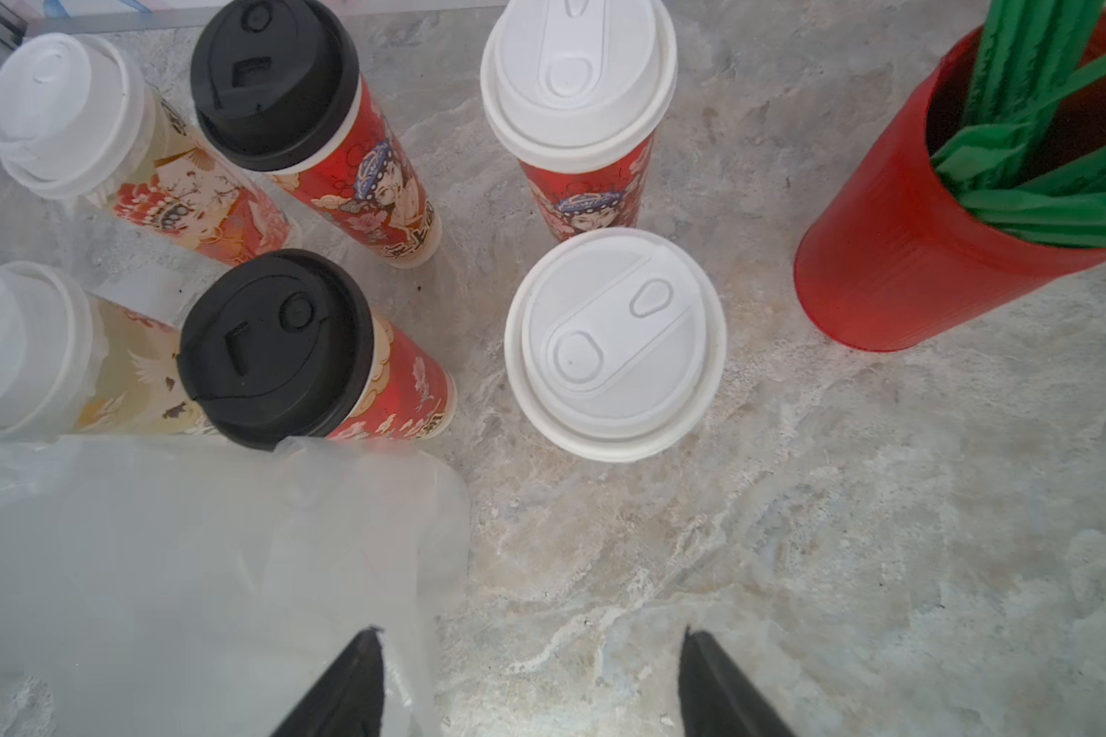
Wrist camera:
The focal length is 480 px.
Would you mind estimating how wide the cups near <617, 343> is (centimetres)? Format: JSON
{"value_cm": 9.0}
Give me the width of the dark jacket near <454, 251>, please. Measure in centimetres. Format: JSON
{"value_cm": null}
Where in the image can you see the straw cup? Format: JSON
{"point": [926, 249]}
